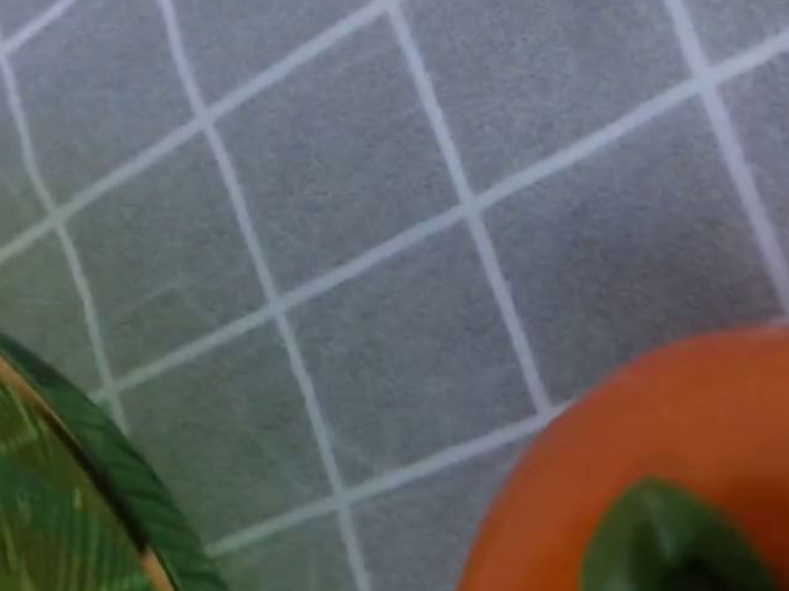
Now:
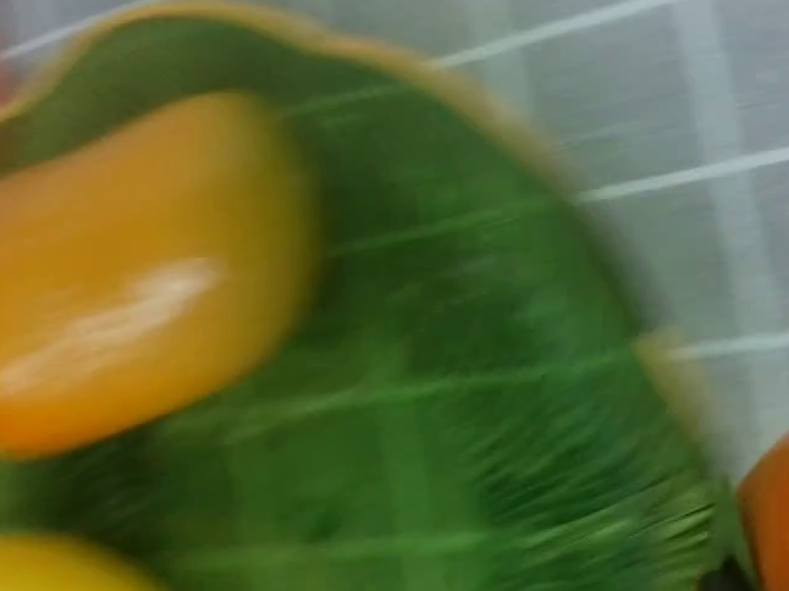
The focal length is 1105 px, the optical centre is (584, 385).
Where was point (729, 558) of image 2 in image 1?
on the gripper
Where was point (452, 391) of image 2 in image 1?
out of view
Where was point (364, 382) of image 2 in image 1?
out of view
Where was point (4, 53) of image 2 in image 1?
out of view
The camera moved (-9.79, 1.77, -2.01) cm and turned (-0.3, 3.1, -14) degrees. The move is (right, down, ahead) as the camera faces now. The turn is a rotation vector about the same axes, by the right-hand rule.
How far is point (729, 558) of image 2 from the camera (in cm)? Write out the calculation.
In image 1: it moves with the camera, so can't triangulate
Estimated depth: about 11.3 cm
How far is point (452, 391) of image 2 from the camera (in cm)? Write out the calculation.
In image 1: out of view, so can't triangulate
Estimated depth: about 26.2 cm
